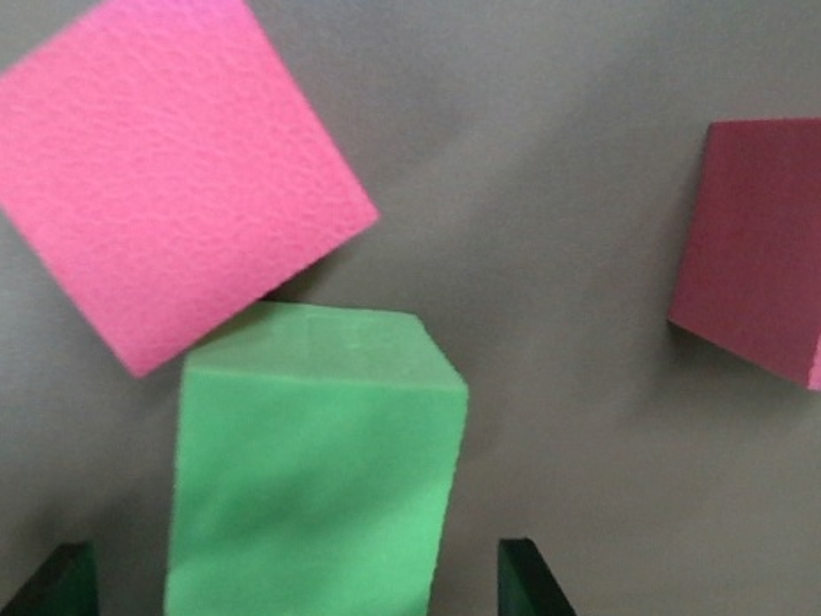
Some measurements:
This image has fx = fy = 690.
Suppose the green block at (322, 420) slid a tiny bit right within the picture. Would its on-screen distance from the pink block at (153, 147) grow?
yes

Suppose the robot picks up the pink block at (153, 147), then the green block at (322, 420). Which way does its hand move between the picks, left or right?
right

